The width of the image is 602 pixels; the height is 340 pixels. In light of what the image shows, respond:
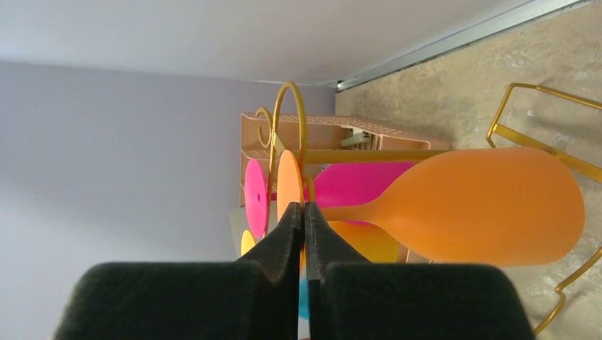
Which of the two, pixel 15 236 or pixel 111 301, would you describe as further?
pixel 15 236

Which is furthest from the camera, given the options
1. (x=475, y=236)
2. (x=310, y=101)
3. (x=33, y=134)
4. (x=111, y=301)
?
(x=310, y=101)

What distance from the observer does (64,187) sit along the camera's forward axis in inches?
26.06

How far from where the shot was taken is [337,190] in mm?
309

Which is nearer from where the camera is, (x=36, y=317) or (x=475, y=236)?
(x=475, y=236)

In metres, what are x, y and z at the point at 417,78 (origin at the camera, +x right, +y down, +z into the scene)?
(0.200, -0.174, 0.552)

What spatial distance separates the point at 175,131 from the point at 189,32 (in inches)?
12.67

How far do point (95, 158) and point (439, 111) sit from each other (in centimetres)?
71.2

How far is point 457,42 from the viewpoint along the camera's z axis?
472 millimetres

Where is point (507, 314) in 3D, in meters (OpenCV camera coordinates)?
(0.020, 0.014, 0.031)

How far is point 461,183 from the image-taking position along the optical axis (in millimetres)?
172

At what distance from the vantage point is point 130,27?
0.439m

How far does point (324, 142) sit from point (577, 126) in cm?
48.2

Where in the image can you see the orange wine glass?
[490, 205]

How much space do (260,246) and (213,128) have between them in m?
0.720

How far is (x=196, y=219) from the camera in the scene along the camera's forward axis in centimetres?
76.5

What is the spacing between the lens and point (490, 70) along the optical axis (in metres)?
0.423

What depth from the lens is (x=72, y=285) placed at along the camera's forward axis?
2.239 feet
